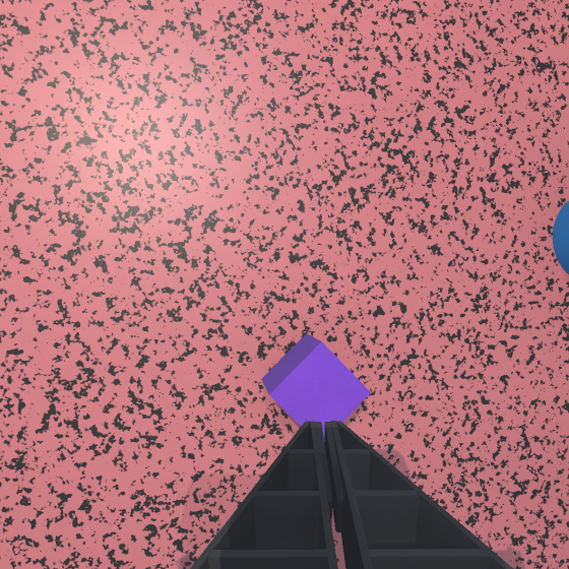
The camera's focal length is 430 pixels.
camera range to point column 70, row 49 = 19.1 centimetres.
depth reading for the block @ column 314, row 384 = 17.7 centimetres.
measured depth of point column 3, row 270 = 18.6 centimetres.
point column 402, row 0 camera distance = 21.6 centimetres.
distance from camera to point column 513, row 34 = 22.6 centimetres.
